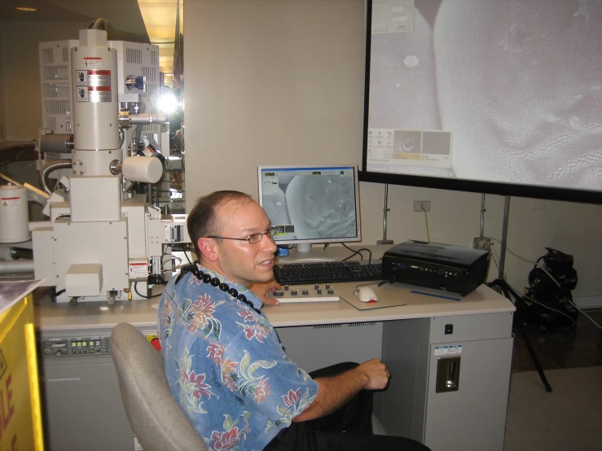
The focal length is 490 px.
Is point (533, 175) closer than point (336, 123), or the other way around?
point (533, 175)

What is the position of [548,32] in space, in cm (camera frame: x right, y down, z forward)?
(110, -85, 216)

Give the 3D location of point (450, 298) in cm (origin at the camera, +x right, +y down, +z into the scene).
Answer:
(61, 29, 197)

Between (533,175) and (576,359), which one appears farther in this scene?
(576,359)

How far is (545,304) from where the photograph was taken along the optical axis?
134 inches

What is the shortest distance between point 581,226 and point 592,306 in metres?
0.65

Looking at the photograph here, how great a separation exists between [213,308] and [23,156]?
499 cm

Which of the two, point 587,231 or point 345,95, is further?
point 587,231

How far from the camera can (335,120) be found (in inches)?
107

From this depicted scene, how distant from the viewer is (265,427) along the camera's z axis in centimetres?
125

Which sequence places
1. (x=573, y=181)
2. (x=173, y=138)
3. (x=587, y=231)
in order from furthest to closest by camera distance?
(x=587, y=231) → (x=173, y=138) → (x=573, y=181)

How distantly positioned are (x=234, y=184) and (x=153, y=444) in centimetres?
173

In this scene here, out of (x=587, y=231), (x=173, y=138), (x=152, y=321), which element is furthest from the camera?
(x=587, y=231)

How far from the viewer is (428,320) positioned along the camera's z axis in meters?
1.91

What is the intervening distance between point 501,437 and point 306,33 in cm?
216

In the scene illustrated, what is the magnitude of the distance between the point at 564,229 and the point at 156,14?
13.9 feet

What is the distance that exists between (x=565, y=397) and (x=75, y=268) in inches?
99.8

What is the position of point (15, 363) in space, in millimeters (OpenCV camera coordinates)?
(-371, 180, 633)

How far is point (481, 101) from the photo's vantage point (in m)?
2.38

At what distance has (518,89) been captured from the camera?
2.27m

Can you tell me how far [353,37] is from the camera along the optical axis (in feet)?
8.73

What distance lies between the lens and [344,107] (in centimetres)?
271

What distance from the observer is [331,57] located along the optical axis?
104 inches
